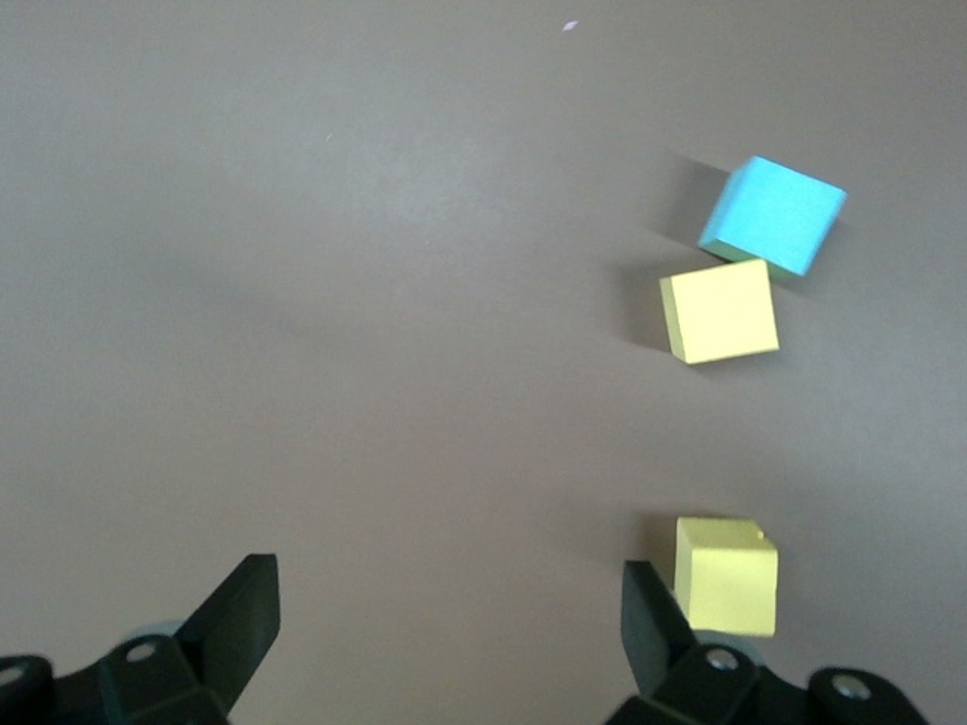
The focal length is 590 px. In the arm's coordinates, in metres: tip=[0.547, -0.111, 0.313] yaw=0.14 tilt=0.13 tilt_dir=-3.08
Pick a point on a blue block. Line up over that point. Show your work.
Blue block: pixel (774, 215)
Spot straight below the gripper: (528, 414)
Gap right in the picture ≈ 0.166 m
Gap up in the picture ≈ 0.142 m
Picture right, in the arm's axes = (cos(yaw), sin(yaw)) = (cos(0.14), sin(0.14)) = (0.990, 0.140)
Picture up, in the arm's axes = (-sin(yaw), cos(yaw)) = (-0.140, 0.990)
Move = gap right × picture right + gap up × picture up = 0.166 × (0.990, 0.140) + 0.142 × (-0.140, 0.990) = (0.144, 0.164) m
New position = tip + move = (0.547, -0.111) + (0.144, 0.164) = (0.691, 0.053) m
Distance to move = √(0.144² + 0.164²) = 0.218 m
Lined up before the move (within 0.02 m)? 0.218 ≥ 0.02, so no
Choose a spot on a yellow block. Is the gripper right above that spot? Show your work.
Yellow block: pixel (727, 562)
Spot straight below the gripper: (528, 414)
Gap right in the picture ≈ 0.144 m
Gap up in the picture ≈ -0.096 m
Picture right, in the arm's axes = (cos(yaw), sin(yaw)) = (cos(0.14), sin(0.14)) = (0.990, 0.140)
Picture up, in the arm's axes = (-sin(yaw), cos(yaw)) = (-0.140, 0.990)
Move = gap right × picture right + gap up × picture up = 0.144 × (0.990, 0.140) + (-0.096) × (-0.140, 0.990) = (0.156, -0.075) m
New position = tip + move = (0.547, -0.111) + (0.156, -0.075) = (0.703, -0.186) m
Distance to move = √(0.156² + (-0.075)²) = 0.173 m
Lined up (within 0.02 m)? 0.173 ≥ 0.02, so no
